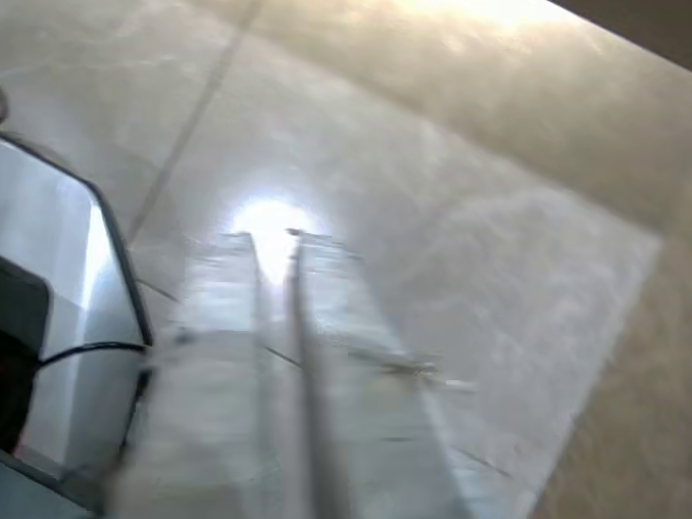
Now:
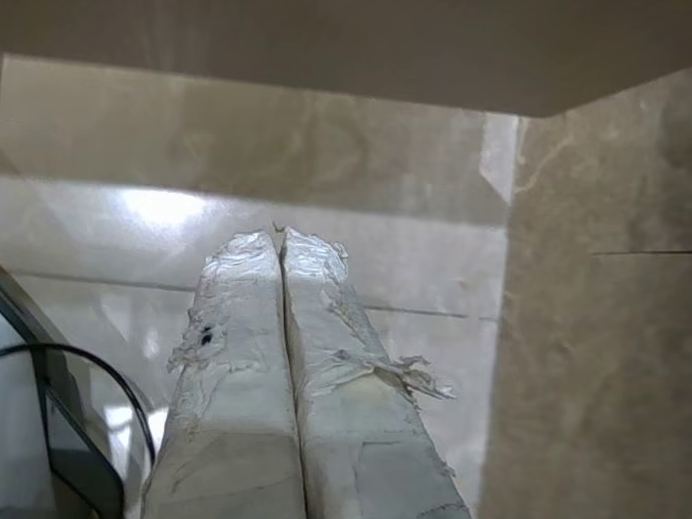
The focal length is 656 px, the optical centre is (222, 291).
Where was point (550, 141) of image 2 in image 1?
[644, 351]
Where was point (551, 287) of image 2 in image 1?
[601, 480]
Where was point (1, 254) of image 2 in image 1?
[137, 264]
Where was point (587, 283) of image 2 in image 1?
[635, 488]
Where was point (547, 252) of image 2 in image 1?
[608, 447]
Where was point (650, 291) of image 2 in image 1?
[691, 516]
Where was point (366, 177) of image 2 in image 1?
[467, 319]
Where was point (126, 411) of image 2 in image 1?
hidden
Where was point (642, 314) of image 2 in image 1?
out of view
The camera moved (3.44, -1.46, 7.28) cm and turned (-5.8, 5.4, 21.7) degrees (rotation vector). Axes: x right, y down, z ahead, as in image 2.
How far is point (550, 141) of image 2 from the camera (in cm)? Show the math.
Same point in image 1: (644, 351)
Lens distortion: small
Without the rotation = (644, 351) rotated by (5.8, -5.4, -21.7) degrees = (546, 143)
Shift in x = 546 - 550 = -4 px, too small to triangulate
Estimated depth ~ 59.4 cm
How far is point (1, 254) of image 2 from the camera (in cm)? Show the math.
Same point in image 1: (137, 264)
Lens distortion: small
Without the rotation = (137, 264) rotated by (5.8, -5.4, -21.7) degrees = (57, 244)
Shift in x = 57 - 1 = 56 px
Pixels from centre = 57 - 222 = -165 px
Depth = (focal length * move right - pixels from centre * move ahead) / shift = (656 * 3.44 - (-165) * 7.28) / 56 = (2256.64 - (-1201.2)) / 56 = 3457.84 / 56 = 61.7 cm
